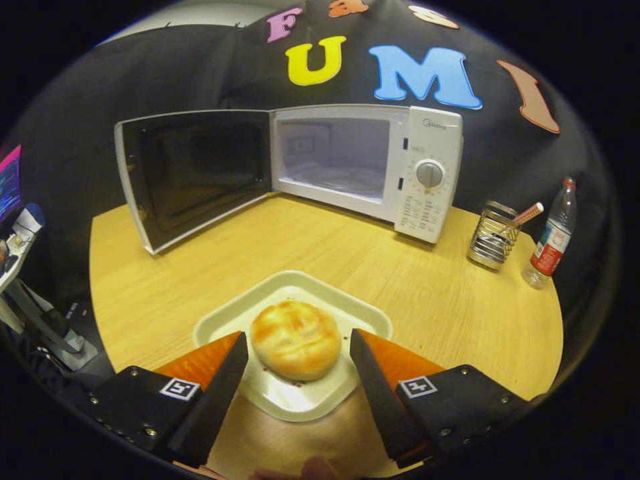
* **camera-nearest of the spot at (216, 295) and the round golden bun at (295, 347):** The round golden bun at (295, 347).
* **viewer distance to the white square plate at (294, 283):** 0.251 m.
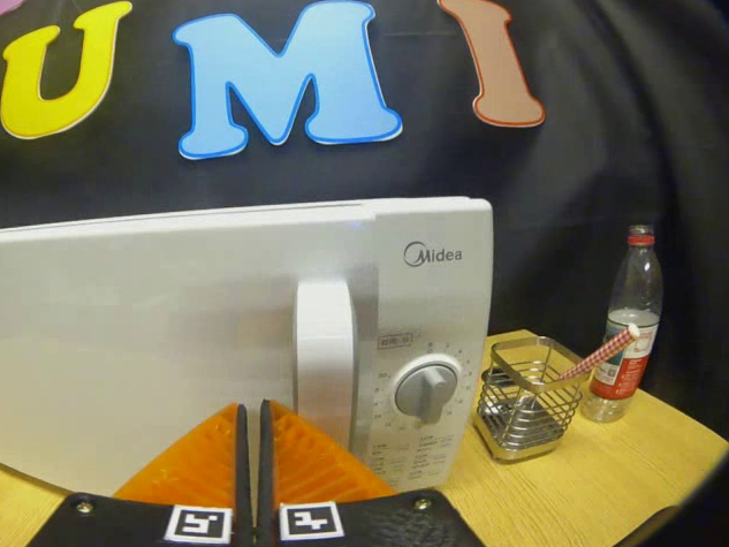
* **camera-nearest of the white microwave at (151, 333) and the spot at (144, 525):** The spot at (144, 525).
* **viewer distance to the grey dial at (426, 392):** 0.196 m.
